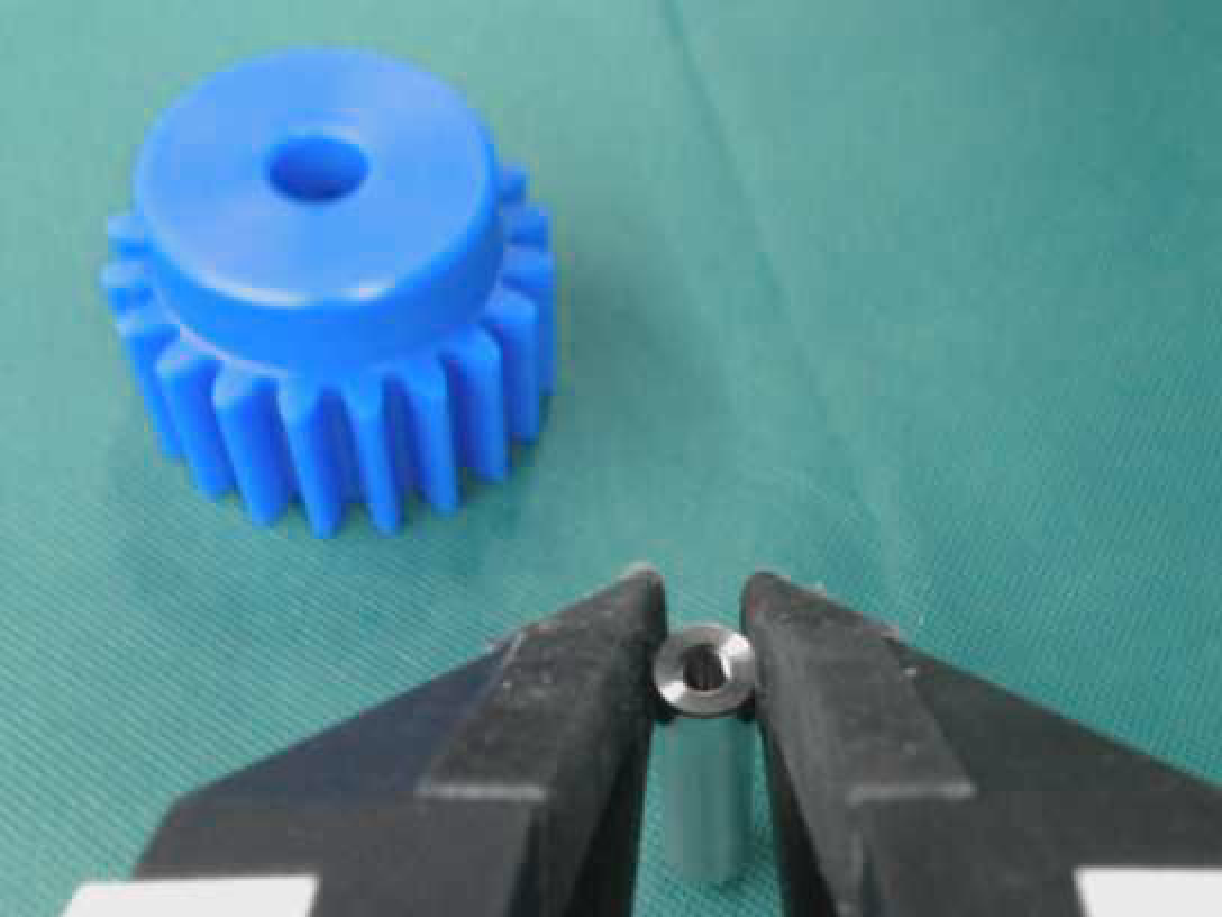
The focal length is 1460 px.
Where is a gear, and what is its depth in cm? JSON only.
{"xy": [326, 279], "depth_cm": 19.4}
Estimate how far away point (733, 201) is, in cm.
27.0
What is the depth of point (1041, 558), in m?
0.233
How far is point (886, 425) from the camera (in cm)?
24.5
